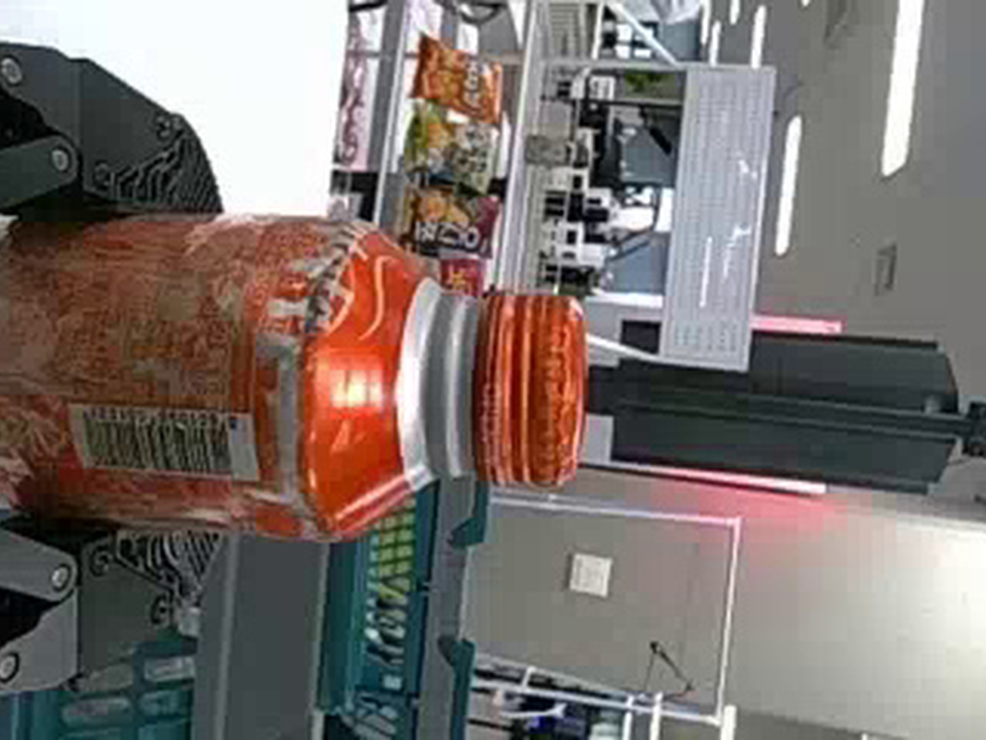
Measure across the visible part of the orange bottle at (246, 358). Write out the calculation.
True size ≈ 6.2 cm
Edge pixels: (240, 529), (252, 221)
Apparent size = √((252 - 240)² + (529 - 221)²) = 308 px
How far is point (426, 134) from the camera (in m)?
1.537
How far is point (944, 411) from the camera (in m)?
1.375
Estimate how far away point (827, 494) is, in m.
2.205
